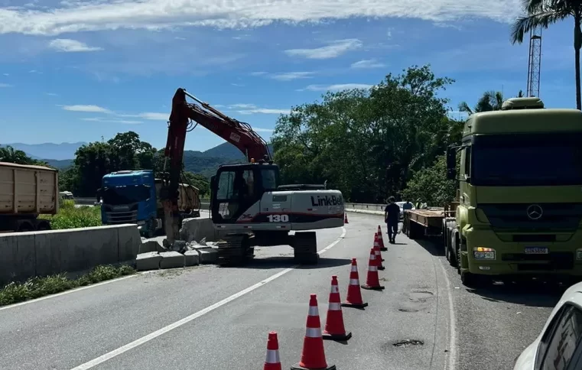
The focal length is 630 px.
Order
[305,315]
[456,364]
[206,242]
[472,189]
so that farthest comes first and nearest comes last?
[206,242], [472,189], [305,315], [456,364]

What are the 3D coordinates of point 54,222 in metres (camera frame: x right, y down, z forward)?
(-10.58, 1.70, 28.39)

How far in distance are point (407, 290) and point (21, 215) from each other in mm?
16295

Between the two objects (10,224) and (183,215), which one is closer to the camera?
(10,224)

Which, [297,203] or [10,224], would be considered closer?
[297,203]

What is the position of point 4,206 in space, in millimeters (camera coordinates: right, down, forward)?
(-9860, 723, 21797)

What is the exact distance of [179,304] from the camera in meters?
10.6

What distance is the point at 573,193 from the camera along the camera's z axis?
11312 millimetres

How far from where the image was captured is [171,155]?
65.3 feet

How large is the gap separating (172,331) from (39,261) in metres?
5.34

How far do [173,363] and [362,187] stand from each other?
68868 millimetres

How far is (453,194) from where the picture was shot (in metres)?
38.1

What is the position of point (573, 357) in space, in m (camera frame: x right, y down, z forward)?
(1.18, 0.72, 2.66)

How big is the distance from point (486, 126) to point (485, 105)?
32952 millimetres

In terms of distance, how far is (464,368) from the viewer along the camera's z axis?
6.76 m

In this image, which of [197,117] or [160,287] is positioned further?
[197,117]

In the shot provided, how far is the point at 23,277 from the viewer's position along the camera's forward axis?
476 inches

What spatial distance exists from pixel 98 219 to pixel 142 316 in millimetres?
24840

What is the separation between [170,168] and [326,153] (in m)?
60.8

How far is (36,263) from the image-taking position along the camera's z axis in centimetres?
1253

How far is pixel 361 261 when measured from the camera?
1708 centimetres

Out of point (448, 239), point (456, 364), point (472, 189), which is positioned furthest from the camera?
point (448, 239)

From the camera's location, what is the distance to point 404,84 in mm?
72375
